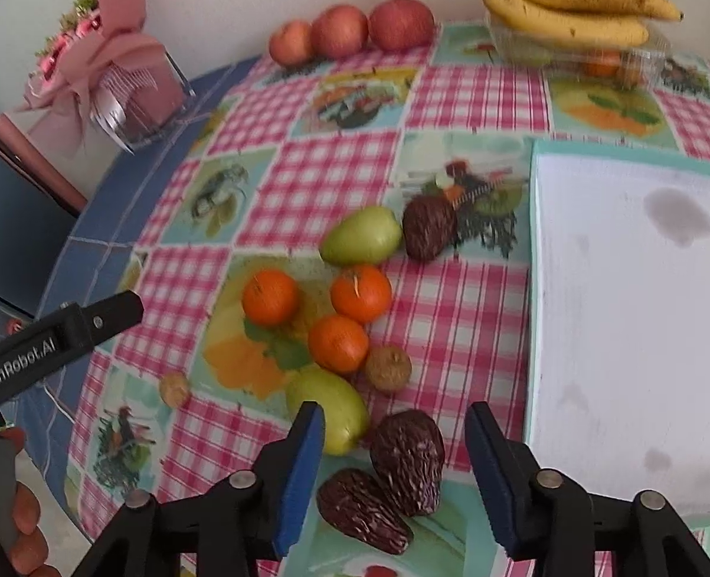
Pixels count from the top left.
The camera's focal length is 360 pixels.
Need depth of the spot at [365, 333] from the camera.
196 millimeters.
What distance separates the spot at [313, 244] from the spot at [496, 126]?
174 millimeters.
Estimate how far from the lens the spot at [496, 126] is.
257 millimeters.
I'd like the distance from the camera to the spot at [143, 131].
481 millimeters.
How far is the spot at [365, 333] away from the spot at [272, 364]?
76 millimeters.
